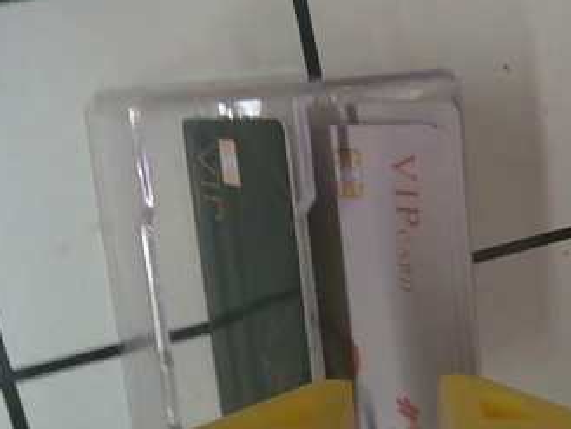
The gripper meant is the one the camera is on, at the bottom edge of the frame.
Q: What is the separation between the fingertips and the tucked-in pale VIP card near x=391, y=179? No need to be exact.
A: approx. 0.06 m
